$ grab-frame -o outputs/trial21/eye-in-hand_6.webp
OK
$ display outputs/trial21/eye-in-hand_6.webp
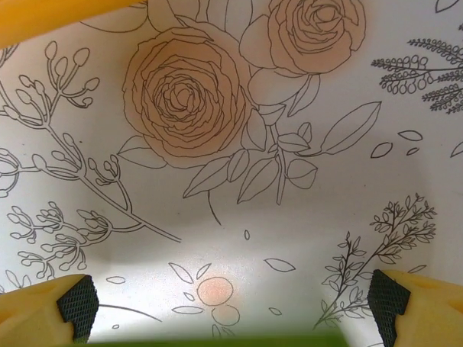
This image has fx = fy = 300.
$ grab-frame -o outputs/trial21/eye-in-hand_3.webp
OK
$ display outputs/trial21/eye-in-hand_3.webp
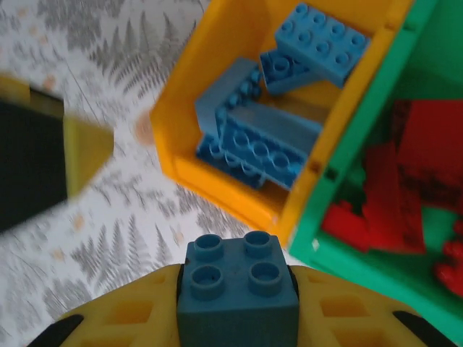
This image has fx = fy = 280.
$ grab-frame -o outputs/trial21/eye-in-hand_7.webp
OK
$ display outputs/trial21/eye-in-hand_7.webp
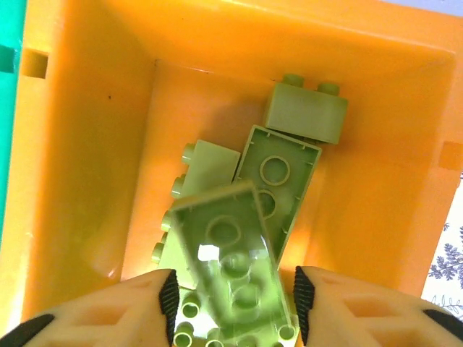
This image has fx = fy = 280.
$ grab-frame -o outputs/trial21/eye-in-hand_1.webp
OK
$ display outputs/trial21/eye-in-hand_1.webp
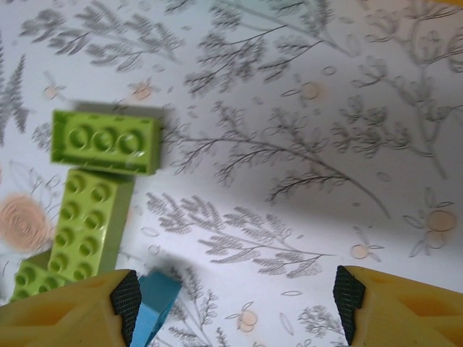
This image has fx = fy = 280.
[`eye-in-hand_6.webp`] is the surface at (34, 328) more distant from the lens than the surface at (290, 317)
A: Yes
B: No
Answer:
B: No
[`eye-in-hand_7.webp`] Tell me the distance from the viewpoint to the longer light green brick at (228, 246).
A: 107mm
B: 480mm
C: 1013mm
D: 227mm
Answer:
A: 107mm
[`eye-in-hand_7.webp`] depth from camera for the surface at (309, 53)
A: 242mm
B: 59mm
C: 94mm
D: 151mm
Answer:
C: 94mm
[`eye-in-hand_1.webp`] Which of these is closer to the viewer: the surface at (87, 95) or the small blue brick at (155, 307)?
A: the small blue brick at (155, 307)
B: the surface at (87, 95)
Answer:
A: the small blue brick at (155, 307)
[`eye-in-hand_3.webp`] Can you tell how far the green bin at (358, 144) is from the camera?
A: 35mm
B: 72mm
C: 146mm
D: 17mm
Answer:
C: 146mm
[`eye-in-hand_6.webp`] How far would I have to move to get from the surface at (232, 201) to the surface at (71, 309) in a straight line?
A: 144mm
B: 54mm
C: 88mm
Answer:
B: 54mm
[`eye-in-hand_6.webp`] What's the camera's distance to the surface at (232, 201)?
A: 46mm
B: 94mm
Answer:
B: 94mm
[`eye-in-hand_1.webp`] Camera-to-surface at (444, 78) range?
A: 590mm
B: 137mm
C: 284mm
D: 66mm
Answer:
B: 137mm
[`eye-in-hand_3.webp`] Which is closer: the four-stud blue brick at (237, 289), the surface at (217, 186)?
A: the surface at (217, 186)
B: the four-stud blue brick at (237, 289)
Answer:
B: the four-stud blue brick at (237, 289)
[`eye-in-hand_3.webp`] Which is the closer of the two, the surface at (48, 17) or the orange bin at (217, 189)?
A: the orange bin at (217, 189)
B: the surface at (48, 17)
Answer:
A: the orange bin at (217, 189)
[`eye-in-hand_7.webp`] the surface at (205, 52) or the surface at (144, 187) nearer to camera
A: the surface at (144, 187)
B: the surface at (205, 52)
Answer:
B: the surface at (205, 52)
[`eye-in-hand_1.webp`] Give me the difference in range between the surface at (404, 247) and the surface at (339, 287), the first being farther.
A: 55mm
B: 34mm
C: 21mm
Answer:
A: 55mm
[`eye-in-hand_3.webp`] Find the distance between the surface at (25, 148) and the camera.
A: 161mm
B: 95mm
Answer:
B: 95mm
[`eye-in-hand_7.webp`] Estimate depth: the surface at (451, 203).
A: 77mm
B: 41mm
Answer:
A: 77mm
